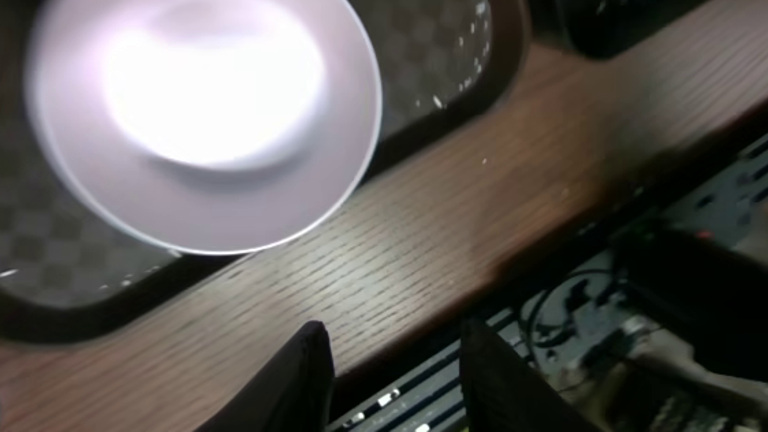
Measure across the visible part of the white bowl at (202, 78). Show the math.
Actual size ≈ 14.0 cm
Edges: (28, 97), (380, 97)
Size in the image = 380 - 28 = 352 px
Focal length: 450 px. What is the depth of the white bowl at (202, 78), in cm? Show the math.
Distance = focal length · actual size / size in the image = 450 · 14.0 / 352 = 17.9 cm
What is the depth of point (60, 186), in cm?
19.1
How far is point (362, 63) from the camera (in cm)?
20.0
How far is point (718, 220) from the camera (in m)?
0.31
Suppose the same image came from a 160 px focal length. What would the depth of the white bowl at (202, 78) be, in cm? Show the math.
Distance = focal length · actual size / size in the image = 160 · 14.0 / 352 = 6.4 cm
